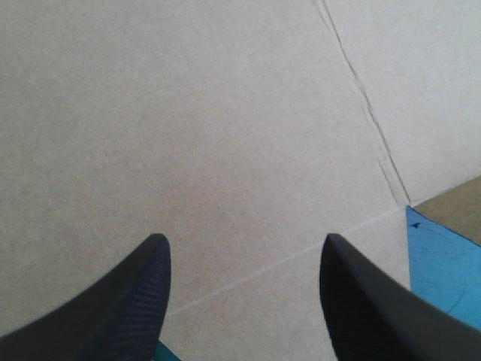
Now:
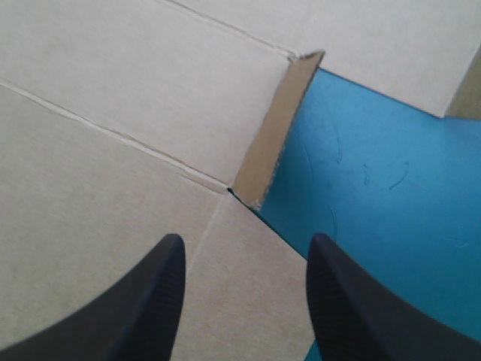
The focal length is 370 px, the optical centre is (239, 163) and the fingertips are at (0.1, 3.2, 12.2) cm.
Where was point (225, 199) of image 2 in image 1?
[396, 212]
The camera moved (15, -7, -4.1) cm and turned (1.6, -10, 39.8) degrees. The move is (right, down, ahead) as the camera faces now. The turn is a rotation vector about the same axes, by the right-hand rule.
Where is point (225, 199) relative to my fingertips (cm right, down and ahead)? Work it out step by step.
In image 1: (396, 212)
Lens distortion: small
Corrected for the turn = (396, 212) rotated by (-1.6, 10, -39.8) degrees = (472, 81)
Shift in x = 472 - 225 = 247 px
Pixels from centre = 472 - 239 = 233 px
Depth = (focal length * move right - pixels from centre * move ahead) / shift = (370 * 15 - 233 * (-4.1)) / 247 = (5550 - (-955.3)) / 247 = 6505.3 / 247 = 26.3 cm
Right of the camera = (x - centre x) * depth / focal length = (225 - 239) * 26.3 / 370 = -1.0 cm
Down from the camera = (y - centre y) * depth / focal length = (199 - 163) * 26.3 / 370 = 2.6 cm
Offset = (right, down, depth) - fingertips = (-1.0, 2.6, 26.3) - (0.1, 3.2, 12.2) = (-1.1, -0.6, 14.1) cm
Would closing now pinch that exact spot? no
